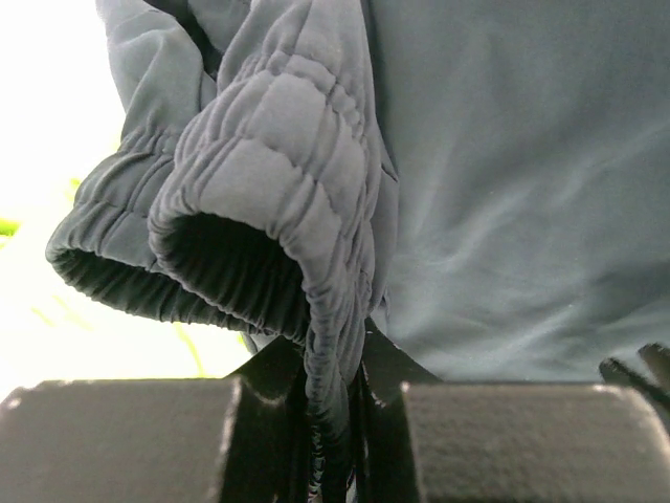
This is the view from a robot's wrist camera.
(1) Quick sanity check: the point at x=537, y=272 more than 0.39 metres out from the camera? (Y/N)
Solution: N
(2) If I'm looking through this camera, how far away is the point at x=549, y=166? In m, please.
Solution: It's 0.193 metres away.
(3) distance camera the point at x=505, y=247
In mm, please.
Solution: Roughly 222 millimetres from the viewpoint.
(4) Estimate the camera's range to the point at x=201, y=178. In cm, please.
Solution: That's 8.2 centimetres.
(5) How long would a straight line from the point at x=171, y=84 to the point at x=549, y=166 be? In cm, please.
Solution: My estimate is 16.9 centimetres.
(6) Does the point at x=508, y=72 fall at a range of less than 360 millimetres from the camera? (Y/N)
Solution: Y
